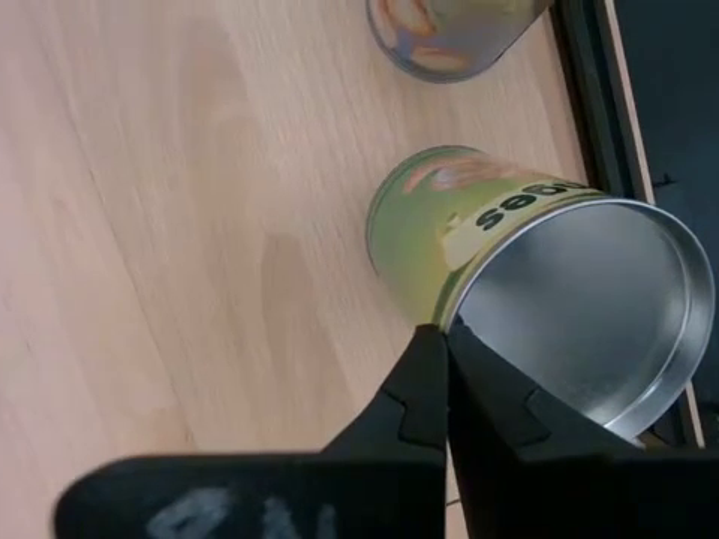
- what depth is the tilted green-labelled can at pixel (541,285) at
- About 13.9 cm
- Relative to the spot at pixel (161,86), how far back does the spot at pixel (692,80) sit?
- About 78.4 cm
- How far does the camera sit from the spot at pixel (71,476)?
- About 26.5 cm
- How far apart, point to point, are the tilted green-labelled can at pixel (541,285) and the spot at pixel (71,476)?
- About 26.3 cm
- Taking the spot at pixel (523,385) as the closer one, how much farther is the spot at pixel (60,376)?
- About 18.8 cm
